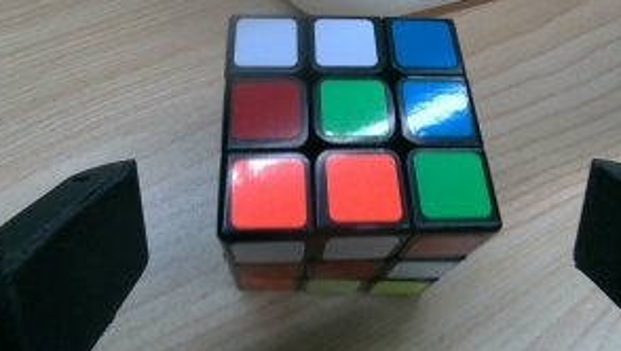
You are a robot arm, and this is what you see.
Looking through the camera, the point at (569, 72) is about 18 centimetres away.
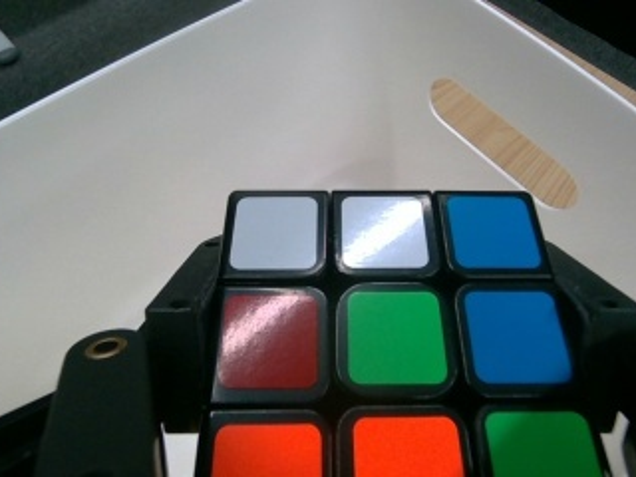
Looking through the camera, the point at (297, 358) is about 7 centimetres away.
